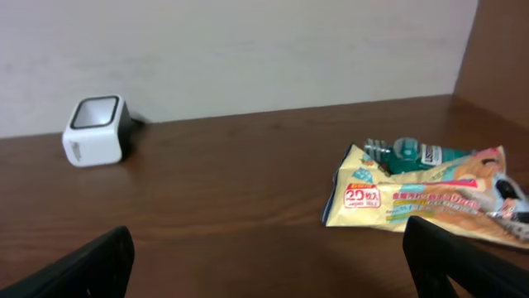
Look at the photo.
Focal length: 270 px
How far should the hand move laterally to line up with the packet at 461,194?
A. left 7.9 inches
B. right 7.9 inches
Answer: B. right 7.9 inches
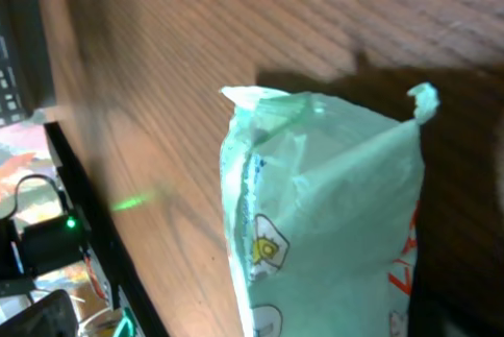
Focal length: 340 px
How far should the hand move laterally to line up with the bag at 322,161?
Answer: Right 0.7 inches.
